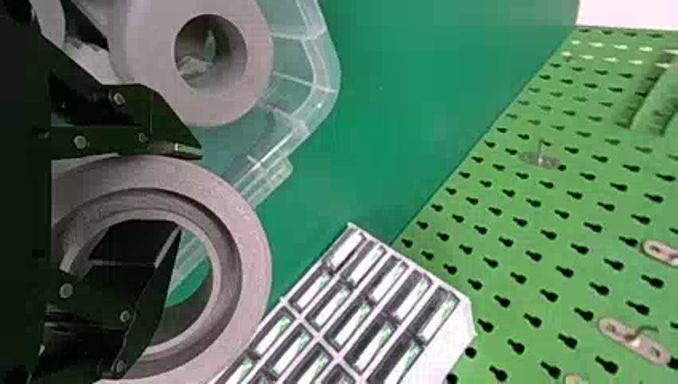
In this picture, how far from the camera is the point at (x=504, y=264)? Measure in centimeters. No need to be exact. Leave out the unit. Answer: 60
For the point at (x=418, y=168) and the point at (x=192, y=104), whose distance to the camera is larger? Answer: point at (x=418, y=168)
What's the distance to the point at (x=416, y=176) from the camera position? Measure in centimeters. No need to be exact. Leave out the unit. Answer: 67
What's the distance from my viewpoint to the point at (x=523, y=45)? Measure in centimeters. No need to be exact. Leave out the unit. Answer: 75
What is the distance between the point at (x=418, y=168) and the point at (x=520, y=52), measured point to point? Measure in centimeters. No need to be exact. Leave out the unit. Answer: 38
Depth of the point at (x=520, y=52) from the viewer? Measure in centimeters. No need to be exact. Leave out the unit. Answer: 76
